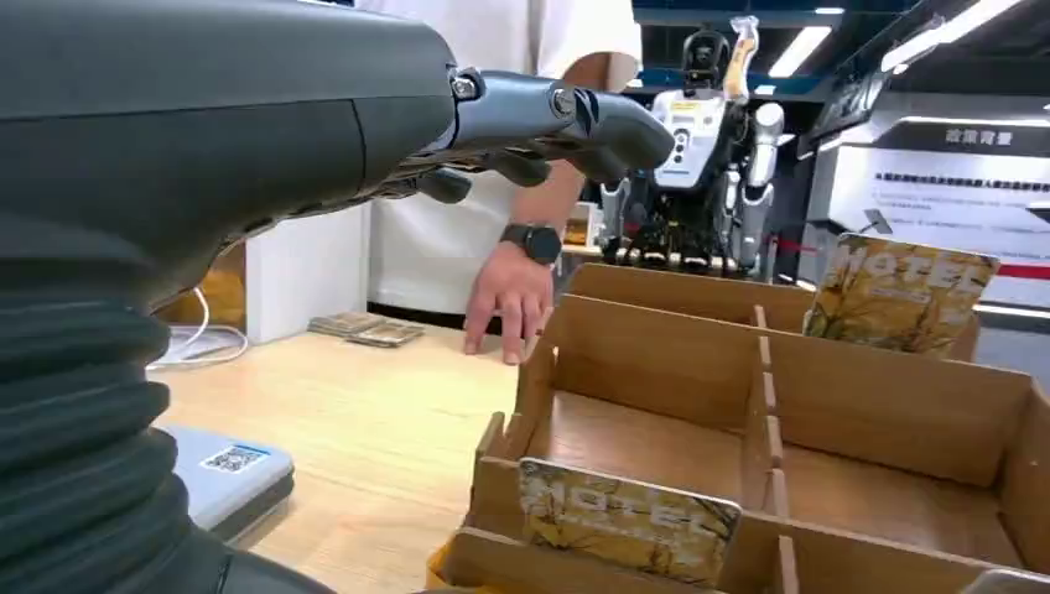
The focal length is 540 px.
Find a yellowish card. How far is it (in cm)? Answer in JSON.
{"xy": [654, 529], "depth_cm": 13.9}
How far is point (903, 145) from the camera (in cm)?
484.6
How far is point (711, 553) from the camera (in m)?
0.138
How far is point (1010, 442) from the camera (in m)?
0.213
